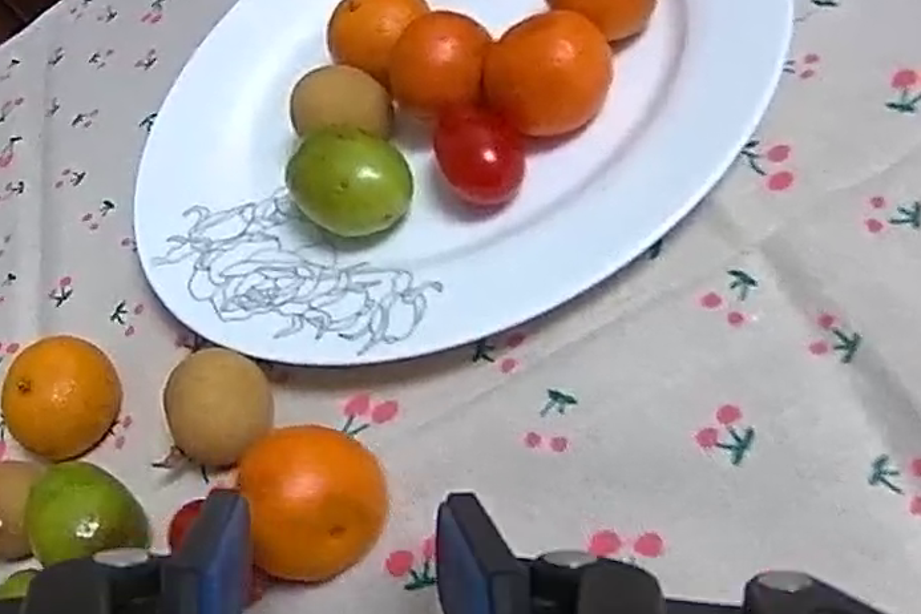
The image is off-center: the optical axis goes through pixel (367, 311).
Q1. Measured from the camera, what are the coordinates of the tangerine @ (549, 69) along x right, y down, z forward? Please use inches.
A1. (2.0, -2.0, 9.1)

